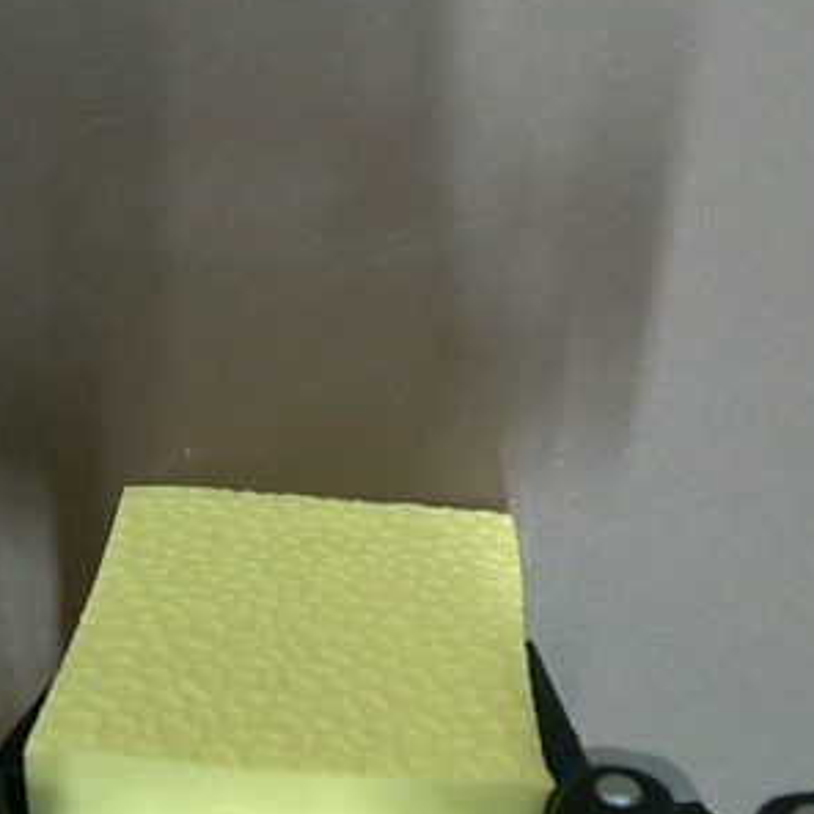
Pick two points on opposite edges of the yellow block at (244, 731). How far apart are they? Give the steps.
True size ≈ 5.5 cm
Edge pixels: (34, 731), (534, 731)
Size in the image = 534 - 34 = 500 px
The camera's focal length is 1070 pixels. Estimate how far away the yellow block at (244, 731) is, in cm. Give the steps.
Distance = focal length · true size / size in the image = 1070 · 5.5 / 500 = 11.8 cm
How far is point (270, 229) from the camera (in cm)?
14.9
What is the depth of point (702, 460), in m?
0.165
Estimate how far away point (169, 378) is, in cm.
15.5
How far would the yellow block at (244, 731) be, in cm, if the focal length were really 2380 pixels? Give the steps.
Distance = focal length · true size / size in the image = 2380 · 5.5 / 500 = 26.2 cm
